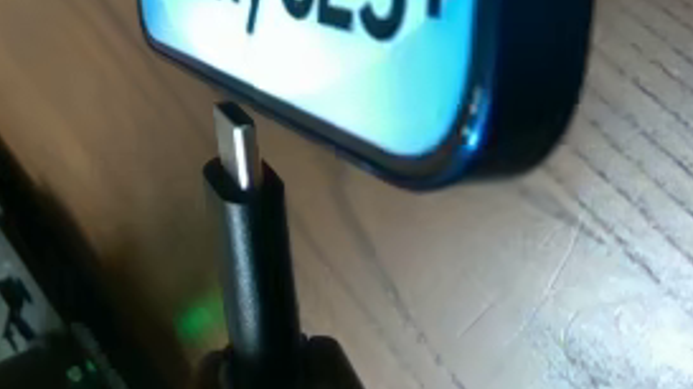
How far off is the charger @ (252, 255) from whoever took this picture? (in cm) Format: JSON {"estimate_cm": 8.9}
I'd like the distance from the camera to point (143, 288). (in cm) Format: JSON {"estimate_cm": 37.7}
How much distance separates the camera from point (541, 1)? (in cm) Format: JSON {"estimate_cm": 4.5}
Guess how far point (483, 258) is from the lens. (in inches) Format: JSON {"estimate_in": 10.0}
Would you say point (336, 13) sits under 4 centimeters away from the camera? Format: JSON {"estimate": false}
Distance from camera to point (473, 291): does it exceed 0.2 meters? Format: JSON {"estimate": true}
